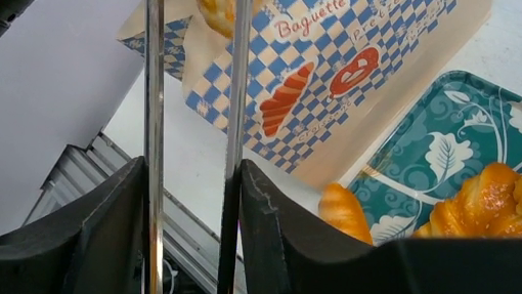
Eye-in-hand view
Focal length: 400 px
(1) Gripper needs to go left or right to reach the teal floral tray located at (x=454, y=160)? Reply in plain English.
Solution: Pretty sure it's right.
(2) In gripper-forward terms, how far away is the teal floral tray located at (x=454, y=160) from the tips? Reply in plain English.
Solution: The teal floral tray located at (x=454, y=160): 6.1 inches.
